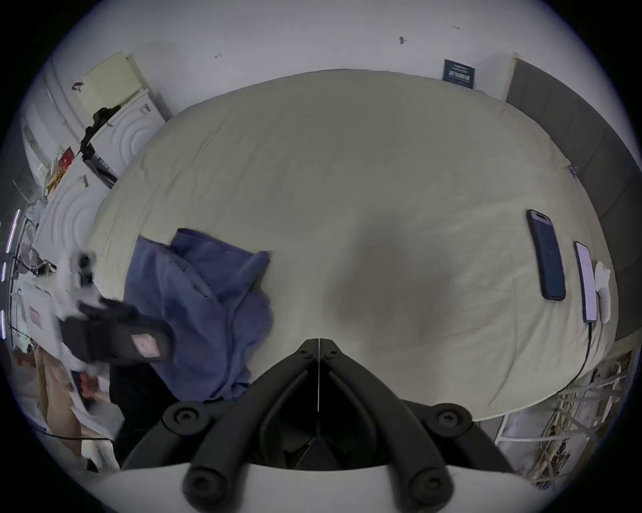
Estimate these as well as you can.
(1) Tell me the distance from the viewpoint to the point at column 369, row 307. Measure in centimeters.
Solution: 18.4 cm
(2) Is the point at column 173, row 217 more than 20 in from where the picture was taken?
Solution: no
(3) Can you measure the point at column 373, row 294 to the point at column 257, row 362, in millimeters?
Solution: 145 mm
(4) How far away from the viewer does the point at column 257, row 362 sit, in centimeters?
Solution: 17.8 cm
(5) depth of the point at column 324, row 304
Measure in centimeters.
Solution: 19.3 cm
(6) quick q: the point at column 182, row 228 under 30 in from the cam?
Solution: yes
